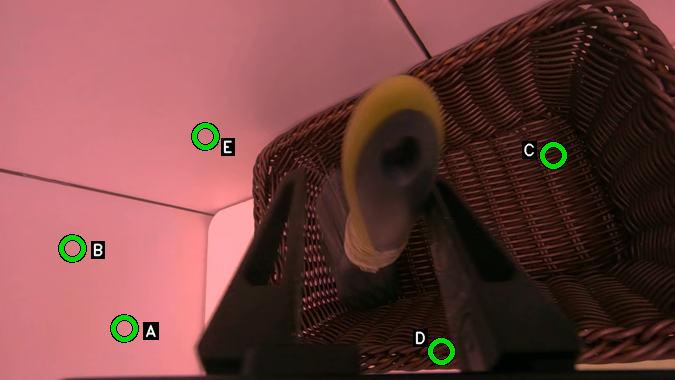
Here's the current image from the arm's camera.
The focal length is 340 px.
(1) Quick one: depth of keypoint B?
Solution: It's about 15.1 in away.
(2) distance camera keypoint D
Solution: Depth: 7.9 in.
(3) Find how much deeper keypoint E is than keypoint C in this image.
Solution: Around 2.3 in deeper.
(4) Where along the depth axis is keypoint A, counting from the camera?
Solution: Estimated at 16.0 in.
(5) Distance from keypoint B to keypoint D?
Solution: Approximately 16.1 in.
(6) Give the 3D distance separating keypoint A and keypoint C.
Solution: Just about 19.3 in.
